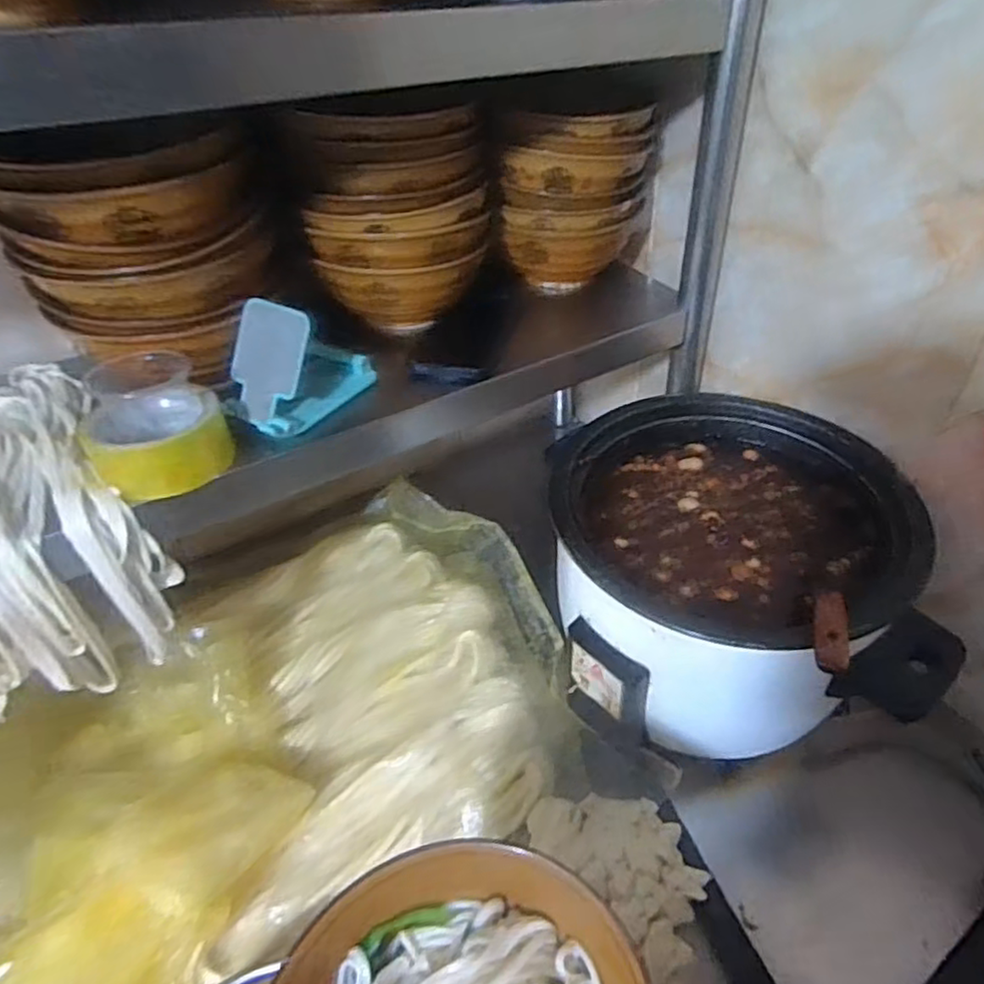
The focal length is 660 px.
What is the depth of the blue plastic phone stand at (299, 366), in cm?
53.3
